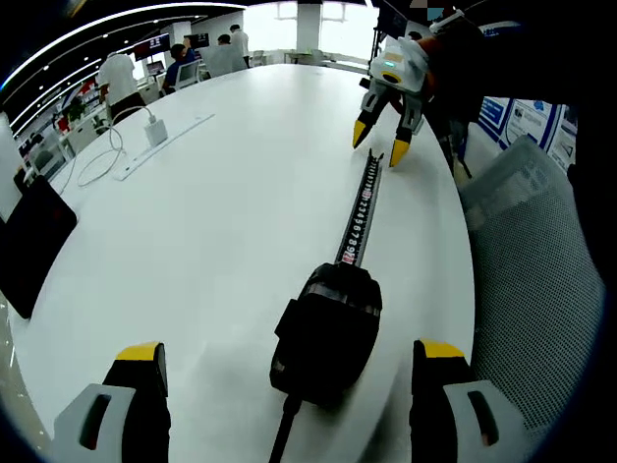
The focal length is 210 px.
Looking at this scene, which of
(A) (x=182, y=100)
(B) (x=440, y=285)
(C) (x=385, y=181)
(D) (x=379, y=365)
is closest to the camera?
(D) (x=379, y=365)

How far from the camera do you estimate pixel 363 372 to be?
141mm

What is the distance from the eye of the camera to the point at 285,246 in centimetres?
21.2

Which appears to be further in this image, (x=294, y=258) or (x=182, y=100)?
(x=182, y=100)

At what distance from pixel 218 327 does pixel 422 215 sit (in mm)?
282

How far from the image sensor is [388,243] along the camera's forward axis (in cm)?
22.6

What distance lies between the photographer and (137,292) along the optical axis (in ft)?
0.52

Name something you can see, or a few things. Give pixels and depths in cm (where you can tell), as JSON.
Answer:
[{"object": "case", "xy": [328, 333], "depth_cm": 8.4}, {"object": "blade", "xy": [360, 210], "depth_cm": 23.6}, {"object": "mesh chair", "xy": [532, 289]}]

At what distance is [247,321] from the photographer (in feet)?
0.53

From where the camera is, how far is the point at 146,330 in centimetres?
13.7

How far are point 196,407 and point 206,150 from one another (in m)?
0.37

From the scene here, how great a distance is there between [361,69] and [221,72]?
234.1 centimetres

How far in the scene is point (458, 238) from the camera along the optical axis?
0.24 m

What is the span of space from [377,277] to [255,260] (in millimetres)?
123

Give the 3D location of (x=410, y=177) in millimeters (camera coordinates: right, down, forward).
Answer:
(174, -94, 319)

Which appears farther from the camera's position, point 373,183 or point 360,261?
point 373,183

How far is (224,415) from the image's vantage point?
10.6 centimetres

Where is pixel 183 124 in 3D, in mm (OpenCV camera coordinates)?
(-316, -282, 415)
